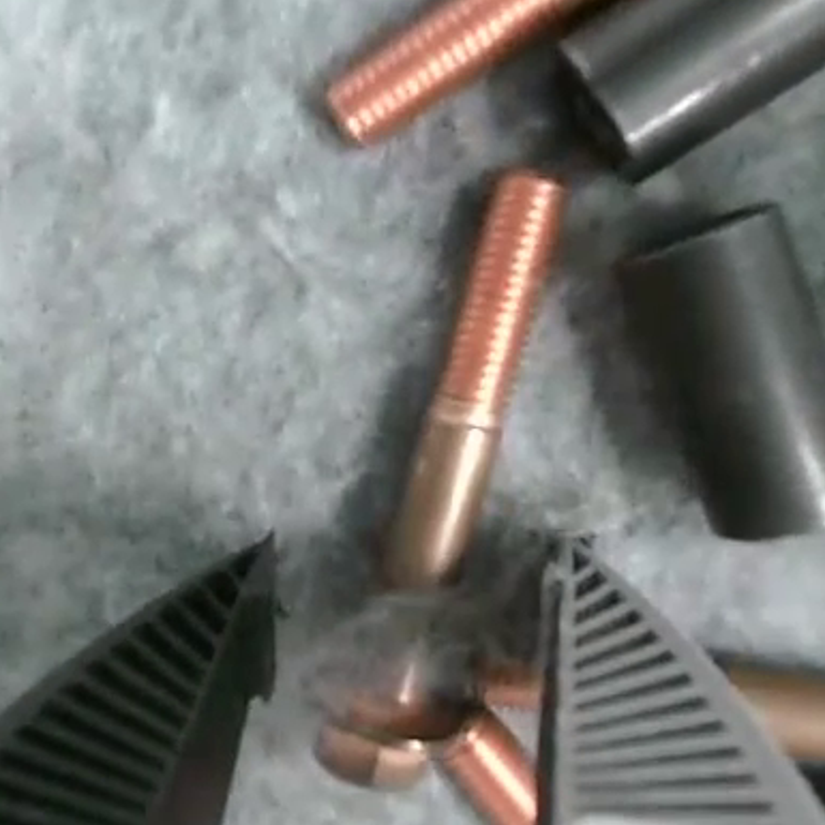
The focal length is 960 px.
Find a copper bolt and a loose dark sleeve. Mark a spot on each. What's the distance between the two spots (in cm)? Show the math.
Copper bolt: pixel (453, 442), depth ≈ 11.3 cm
Loose dark sleeve: pixel (742, 376), depth ≈ 10.2 cm
Offset in the image plane ≈ 3.0 cm
Depth offset = 11.3 - 10.2 = 1.1 cm
Straight-line distance = √(offset in the image plane² + depth offset²) = √(3.0² + 1.1²) = 3.2 cm
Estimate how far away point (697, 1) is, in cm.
9.5
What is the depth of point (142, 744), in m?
0.09
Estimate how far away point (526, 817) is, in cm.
12.2
